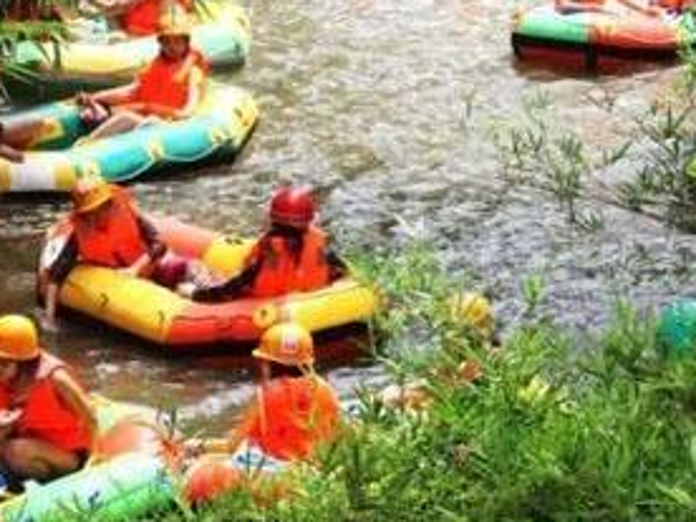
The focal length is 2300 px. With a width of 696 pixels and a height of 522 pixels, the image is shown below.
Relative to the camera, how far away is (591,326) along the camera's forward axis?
1031 cm

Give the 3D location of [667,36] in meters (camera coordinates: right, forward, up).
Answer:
(2.00, 14.35, 1.41)

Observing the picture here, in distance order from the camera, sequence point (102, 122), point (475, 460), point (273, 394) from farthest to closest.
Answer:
1. point (102, 122)
2. point (273, 394)
3. point (475, 460)

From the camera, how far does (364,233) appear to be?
11840 millimetres

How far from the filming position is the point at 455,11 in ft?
52.4

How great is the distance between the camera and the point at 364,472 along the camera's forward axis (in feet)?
16.0

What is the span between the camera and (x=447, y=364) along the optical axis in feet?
16.9

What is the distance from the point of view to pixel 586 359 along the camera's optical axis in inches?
205

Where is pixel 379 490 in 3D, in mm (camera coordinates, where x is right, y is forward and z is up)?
(67, 4849, -480)

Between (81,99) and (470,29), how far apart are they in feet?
11.1

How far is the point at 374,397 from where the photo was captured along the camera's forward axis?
512 centimetres

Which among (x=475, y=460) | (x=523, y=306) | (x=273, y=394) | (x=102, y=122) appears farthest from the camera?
(x=102, y=122)

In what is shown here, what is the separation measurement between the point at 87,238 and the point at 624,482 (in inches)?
255

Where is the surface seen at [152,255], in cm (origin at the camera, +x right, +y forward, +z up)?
(-92, 1096, 3)

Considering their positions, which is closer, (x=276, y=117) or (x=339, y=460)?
(x=339, y=460)

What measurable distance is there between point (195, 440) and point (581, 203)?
419cm

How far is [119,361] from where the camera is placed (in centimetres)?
1053

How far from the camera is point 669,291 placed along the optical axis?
10796 mm

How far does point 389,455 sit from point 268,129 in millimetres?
8776

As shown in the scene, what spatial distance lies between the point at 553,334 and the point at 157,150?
757cm

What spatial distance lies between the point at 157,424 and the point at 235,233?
314 cm

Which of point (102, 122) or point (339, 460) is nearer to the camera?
point (339, 460)

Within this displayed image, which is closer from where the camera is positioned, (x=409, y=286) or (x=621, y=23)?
(x=409, y=286)
